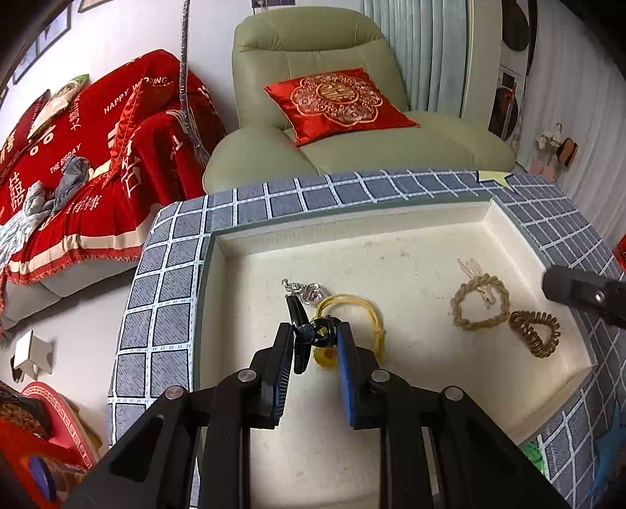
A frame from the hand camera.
**which is nearer, pixel (x=151, y=192) or pixel (x=481, y=203)
A) pixel (x=151, y=192)
B) pixel (x=481, y=203)**
B

**Could you tell me how far apart pixel (x=481, y=203) and pixel (x=441, y=87) really are?
A) 1.409 m
B) 2.853 m
C) 0.990 m
D) 2.005 m**
C

**Please report the distance between the lens and pixel (x=222, y=131).
A) 1.134 m
B) 2.628 m
C) 4.001 m
D) 1.726 m**
A

